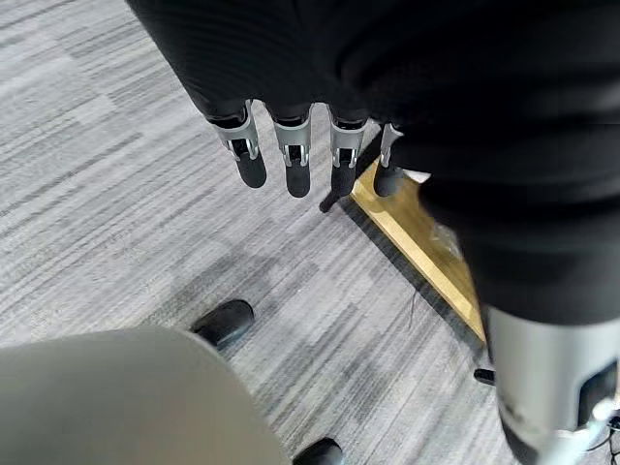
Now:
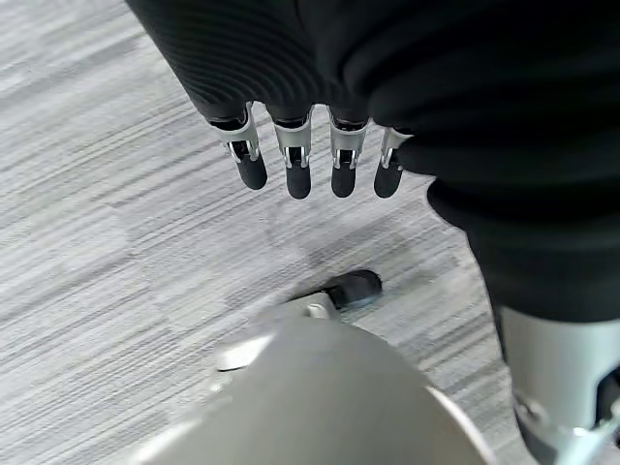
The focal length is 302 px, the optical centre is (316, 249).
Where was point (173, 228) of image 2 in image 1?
out of view
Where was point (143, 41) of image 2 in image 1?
out of view
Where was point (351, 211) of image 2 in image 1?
[201, 246]
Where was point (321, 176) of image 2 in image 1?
[159, 218]
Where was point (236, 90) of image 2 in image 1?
on the gripper
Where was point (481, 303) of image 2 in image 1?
[343, 297]
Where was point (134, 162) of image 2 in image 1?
out of view
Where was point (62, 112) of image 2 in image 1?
out of view
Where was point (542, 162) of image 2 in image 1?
on the gripper
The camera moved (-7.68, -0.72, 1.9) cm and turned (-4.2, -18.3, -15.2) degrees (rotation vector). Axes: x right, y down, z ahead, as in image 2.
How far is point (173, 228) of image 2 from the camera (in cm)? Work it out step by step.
In image 1: out of view, so can't triangulate
Depth ≈ 54.3 cm
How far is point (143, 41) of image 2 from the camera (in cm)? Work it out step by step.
In image 1: out of view, so can't triangulate
Depth ≈ 58.3 cm
